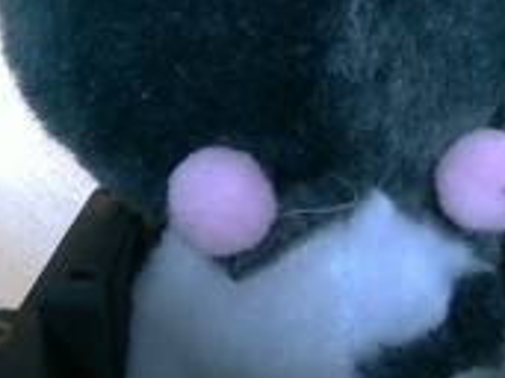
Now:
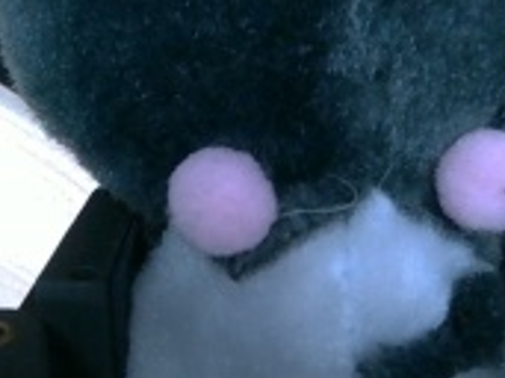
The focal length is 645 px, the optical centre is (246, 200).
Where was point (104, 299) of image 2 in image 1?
on the gripper
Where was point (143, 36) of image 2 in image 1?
on the gripper
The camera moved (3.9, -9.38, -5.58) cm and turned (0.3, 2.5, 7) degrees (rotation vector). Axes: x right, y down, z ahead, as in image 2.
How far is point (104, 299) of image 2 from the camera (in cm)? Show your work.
Match in image 1: it moves with the camera, so can't triangulate
Estimated depth ≈ 7.1 cm
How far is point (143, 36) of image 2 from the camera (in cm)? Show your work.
Match in image 1: it moves with the camera, so can't triangulate
Estimated depth ≈ 5.6 cm
